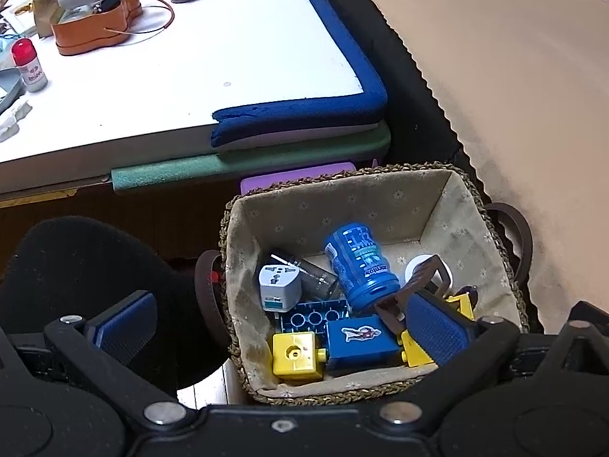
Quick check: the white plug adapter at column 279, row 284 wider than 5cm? no
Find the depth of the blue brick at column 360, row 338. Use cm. 28.9cm
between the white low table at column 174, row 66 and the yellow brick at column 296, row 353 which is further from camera the white low table
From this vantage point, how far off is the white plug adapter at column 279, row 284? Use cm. 32.9cm
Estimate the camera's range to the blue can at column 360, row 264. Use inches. 13.4in
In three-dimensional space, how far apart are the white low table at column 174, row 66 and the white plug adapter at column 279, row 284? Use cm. 34.8cm
